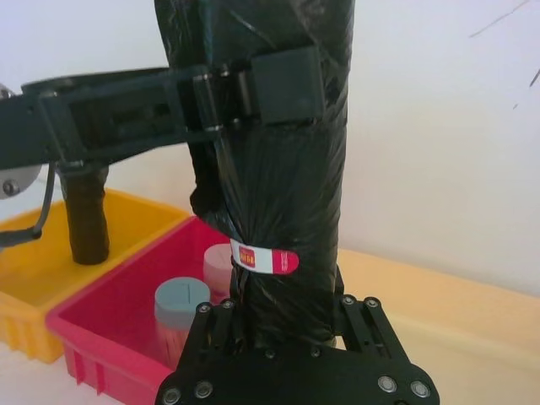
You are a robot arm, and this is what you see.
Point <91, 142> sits four inches from the camera.
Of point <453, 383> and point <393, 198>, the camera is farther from point <393, 198>.
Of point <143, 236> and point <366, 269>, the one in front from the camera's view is point <366, 269>.
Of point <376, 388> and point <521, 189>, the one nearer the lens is point <376, 388>.
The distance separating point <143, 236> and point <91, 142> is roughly eighteen inches.
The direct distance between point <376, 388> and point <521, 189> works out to seventeen inches.
